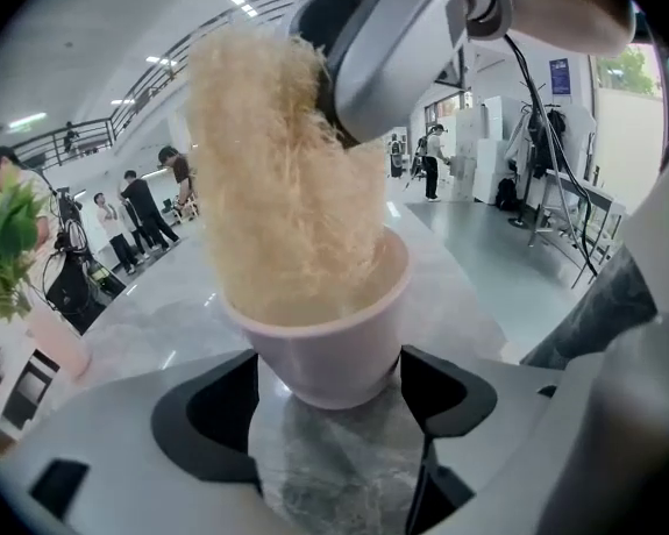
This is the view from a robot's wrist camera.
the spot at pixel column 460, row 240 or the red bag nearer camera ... not in frame
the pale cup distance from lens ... 69mm
